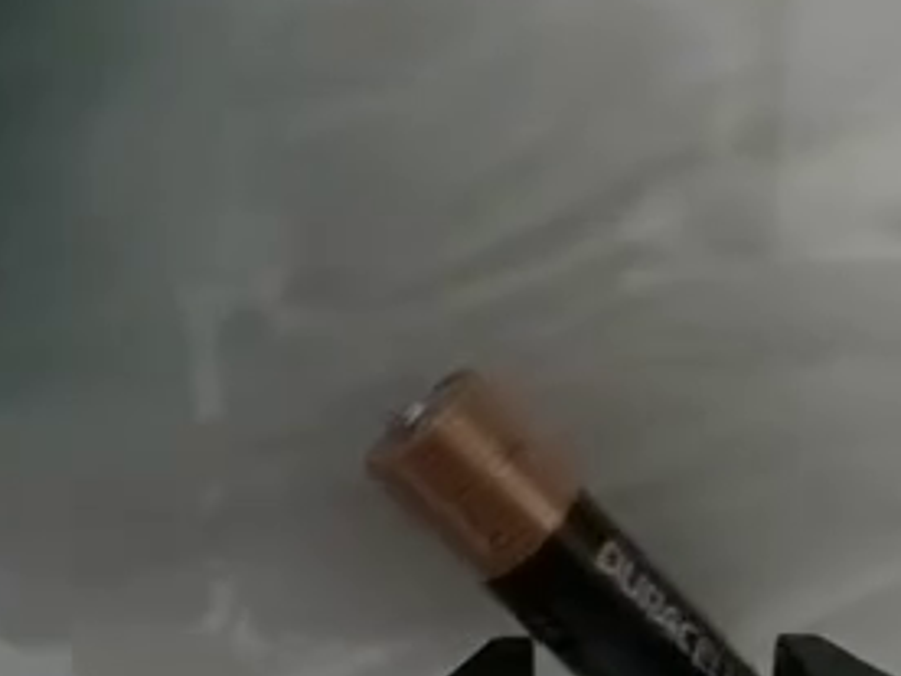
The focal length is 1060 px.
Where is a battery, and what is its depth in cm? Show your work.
Position in the image: (458, 458)
Opposite edges: (526, 627), (623, 530)
Size in pixels = √((623 − 526)² + (627 − 530)²) = 137 px
True size ≈ 1.3 cm
Depth = focal length × true size ÷ size in pixels = 1060 × 1.3 ÷ 137 = 10.1 cm
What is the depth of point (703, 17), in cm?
9.9
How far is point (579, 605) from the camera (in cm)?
9.7
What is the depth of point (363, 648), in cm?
11.5
